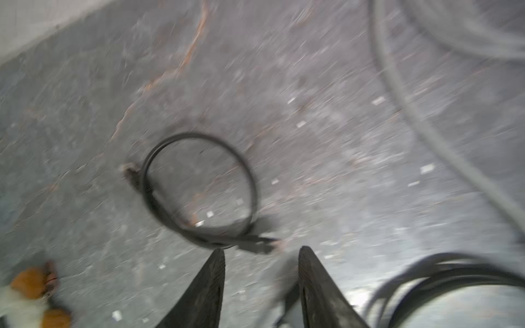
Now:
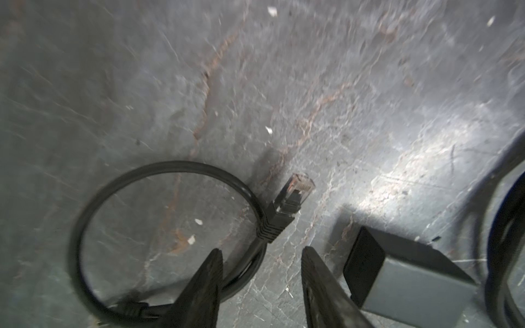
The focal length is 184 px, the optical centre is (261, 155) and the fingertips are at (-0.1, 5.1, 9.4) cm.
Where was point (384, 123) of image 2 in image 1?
[340, 210]
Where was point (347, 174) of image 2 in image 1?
[309, 230]
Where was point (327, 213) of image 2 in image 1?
[288, 250]
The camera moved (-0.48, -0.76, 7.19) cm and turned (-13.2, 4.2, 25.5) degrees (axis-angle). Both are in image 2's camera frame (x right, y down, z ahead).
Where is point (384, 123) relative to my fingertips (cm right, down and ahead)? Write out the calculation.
In image 1: (340, 210)
Lens distortion: small
Corrected for the turn = (340, 210) rotated by (13.2, -4.2, -25.5) degrees = (329, 132)
Shift in x = 329 - 384 = -55 px
Pixels from centre = 329 - 261 = 68 px
Depth = (focal length * move right - pixels from centre * move ahead) / shift = (184 * (-0.48) - 68 * 7.19) / (-55) = (-88.32 - 488.92) / (-55) = -577.24 / (-55) = 10.5 cm
Right of the camera = (x - centre x) * depth / focal length = (384 - 261) * 10.5 / 184 = 7.0 cm
Down from the camera = (y - centre y) * depth / focal length = (123 - 155) * 10.5 / 184 = -1.8 cm
Offset = (right, down, depth) - fingertips = (7.0, -1.8, 10.5) - (-0.1, 5.1, 9.4) = (7.1, -6.9, 1.1) cm
Between the fingers? no
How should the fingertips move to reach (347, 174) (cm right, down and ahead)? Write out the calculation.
In image 1: (309, 230)
Lens distortion: small, but non-square pixels can throw off triangulation
Depth ~ 11.0 cm
Right of the camera = (x - centre x) * depth / focal length = (347 - 261) * 11.0 / 184 = 5.1 cm
Down from the camera = (y - centre y) * depth / focal length = (174 - 155) * 11.0 / 184 = 1.1 cm
Offset = (right, down, depth) - fingertips = (5.1, 1.1, 11.0) - (-0.1, 5.1, 9.4) = (5.2, -4.0, 1.6) cm
Between the fingers? no
